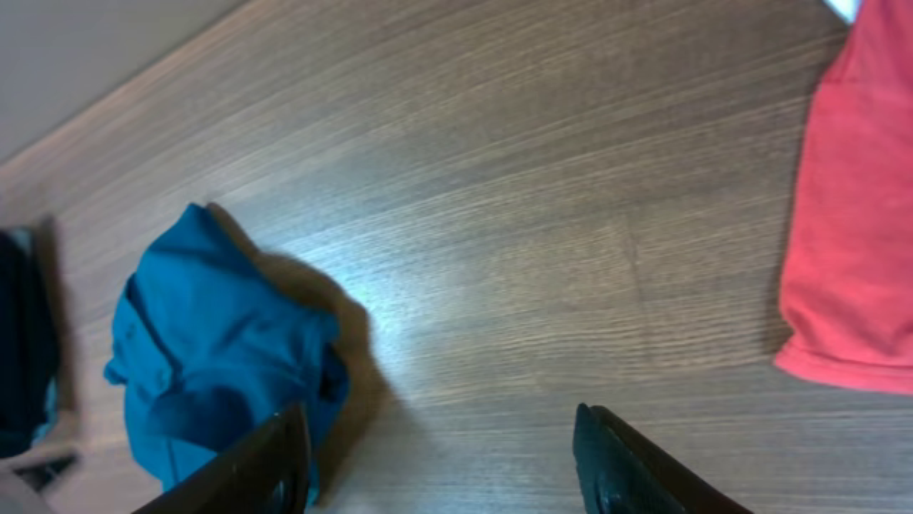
Compute the distance along the gripper's forward axis from the finger tips to the blue fabric @ (226,356). [metres] -> 0.207
Along the gripper's pointing direction, how far is the fingertip plane from the red cloth @ (848,271) in metres? -> 0.147
With respect to the gripper, is the blue fabric @ (226,356) located on the left or on the right? -> left
How far laterally do the gripper fingers have to travel to be aligned with the red cloth @ (848,271) in metres? Positive means left. -> -0.209
